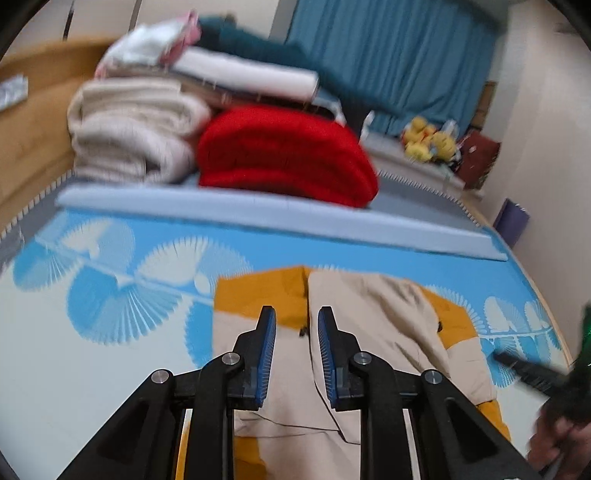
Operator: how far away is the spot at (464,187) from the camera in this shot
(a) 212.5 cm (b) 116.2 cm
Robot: (b) 116.2 cm
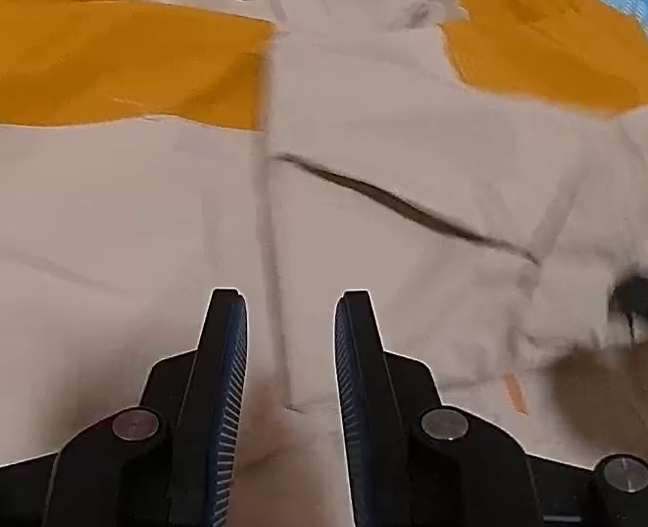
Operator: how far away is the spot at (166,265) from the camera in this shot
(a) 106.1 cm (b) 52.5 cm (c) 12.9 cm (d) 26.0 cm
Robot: (d) 26.0 cm
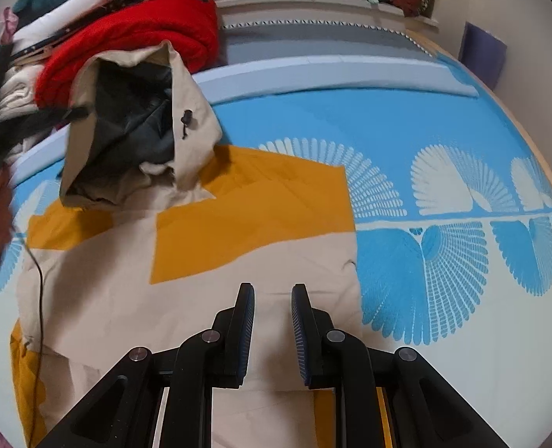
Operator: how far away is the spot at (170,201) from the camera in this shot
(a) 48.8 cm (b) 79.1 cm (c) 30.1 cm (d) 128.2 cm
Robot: (c) 30.1 cm
